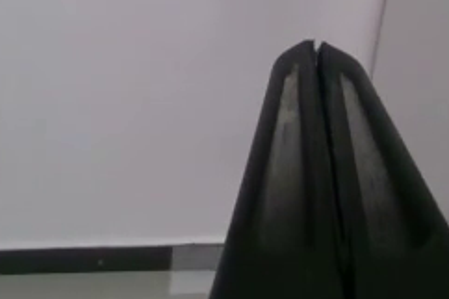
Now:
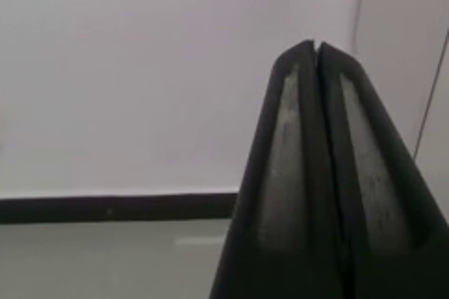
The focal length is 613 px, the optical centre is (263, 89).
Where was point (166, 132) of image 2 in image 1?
[161, 184]
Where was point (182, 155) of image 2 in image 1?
[179, 206]
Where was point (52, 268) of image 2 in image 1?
out of view
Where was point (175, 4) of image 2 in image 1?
[171, 53]
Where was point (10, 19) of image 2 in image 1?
out of view
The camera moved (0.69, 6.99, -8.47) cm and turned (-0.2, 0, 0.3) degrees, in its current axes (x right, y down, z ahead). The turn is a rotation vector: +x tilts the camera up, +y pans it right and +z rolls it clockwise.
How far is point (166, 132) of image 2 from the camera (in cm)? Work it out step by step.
Match in image 1: (161, 184)
Lens distortion: small
With the camera's turn undone = (161, 184) rotated by (0.2, 0, -0.3) degrees = (162, 182)
Shift in y = 182 - 132 = 50 px
Pixels from centre = 182 - 89 = 93 px
Depth = (focal length · move down - pixels from centre · move ahead) / shift = (613 · 6.99 - 93 · (-8.47)) / 50 = (4284.87 - (-787.71)) / 50 = 5072.58 / 50 = 101.5 cm
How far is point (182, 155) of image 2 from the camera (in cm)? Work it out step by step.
Match in image 1: (179, 206)
Lens distortion: small
With the camera's turn undone = (179, 206) rotated by (0.2, 0, -0.3) degrees = (180, 204)
Shift in y = 204 - 155 = 49 px
Pixels from centre = 204 - 89 = 115 px
Depth = (focal length · move down - pixels from centre · move ahead) / shift = (613 · 6.99 - 115 · (-8.47)) / 49 = (4284.87 - (-974.05)) / 49 = 5258.92 / 49 = 107.3 cm
